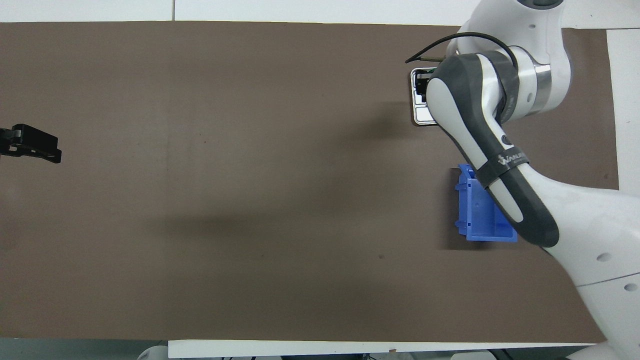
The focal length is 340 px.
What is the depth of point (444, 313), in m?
0.83
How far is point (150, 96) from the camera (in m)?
0.87
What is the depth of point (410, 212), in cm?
84.9
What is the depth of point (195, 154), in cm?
85.4
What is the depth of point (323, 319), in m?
0.82
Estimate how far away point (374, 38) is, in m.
0.88
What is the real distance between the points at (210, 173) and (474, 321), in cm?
73.5
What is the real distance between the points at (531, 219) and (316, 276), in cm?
56.4
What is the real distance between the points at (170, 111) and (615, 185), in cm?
112.4
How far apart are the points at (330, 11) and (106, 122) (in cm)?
63.7
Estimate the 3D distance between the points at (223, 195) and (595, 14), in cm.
106.3
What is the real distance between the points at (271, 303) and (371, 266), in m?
0.26
